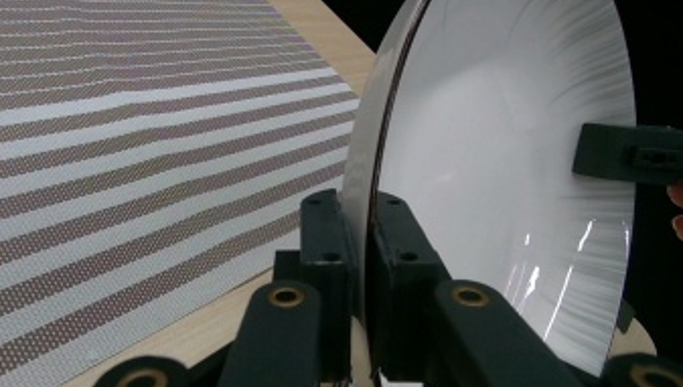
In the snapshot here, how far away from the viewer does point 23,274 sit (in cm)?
18.5

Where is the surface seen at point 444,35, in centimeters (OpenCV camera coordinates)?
(3.2, -4.9, 14.0)

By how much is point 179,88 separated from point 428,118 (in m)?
0.226

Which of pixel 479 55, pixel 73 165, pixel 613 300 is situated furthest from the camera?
pixel 73 165

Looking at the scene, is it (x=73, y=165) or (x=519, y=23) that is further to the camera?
(x=73, y=165)

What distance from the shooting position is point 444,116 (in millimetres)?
161

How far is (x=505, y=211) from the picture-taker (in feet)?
0.611

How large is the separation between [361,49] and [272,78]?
168 mm

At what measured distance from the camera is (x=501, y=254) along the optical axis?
7.35 inches

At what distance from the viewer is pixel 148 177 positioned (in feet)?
0.826

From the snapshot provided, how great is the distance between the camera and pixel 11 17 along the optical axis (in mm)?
278

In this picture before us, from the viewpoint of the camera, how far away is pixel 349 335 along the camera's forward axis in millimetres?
80

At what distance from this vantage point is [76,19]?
306 millimetres

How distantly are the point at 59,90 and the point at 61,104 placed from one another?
0.044ft

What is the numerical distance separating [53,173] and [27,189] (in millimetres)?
16

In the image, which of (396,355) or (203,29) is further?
(203,29)

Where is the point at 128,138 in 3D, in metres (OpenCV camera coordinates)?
(-0.130, -0.034, 0.262)
